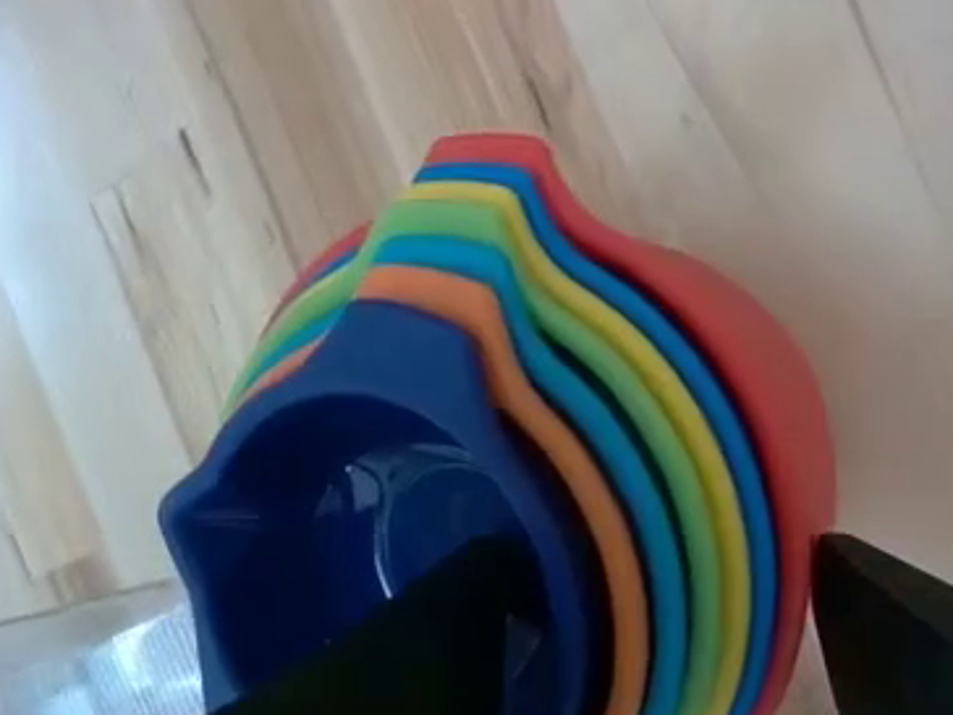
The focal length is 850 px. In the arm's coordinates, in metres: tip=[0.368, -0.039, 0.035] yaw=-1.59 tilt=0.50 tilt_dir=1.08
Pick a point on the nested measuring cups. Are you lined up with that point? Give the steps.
Nested measuring cups: pixel (524, 475)
Where the gripper would land: (659, 575)
Gap right in the image ≈ -0.006 m
Gap up in the image ≈ 0.017 m
Image right, in the arm's axes = (cos(yaw), sin(yaw)) = (cos(-1.59), sin(-1.59)) = (-0.019, -1.000)
Image up, in the arm's axes = (-sin(yaw), cos(yaw)) = (1.000, -0.019)
Move = gap right × image right + gap up × image up = -0.006 × (-0.019, -1.000) + 0.017 × (1.000, -0.019) = (0.017, 0.006) m
Target = tip + move = (0.368, -0.039) + (0.017, 0.006) = (0.385, -0.033) m
Distance to move = √(0.017² + 0.006²) = 0.018 m
Lined up (within 0.02 m)? 0.018 < 0.02, so yes
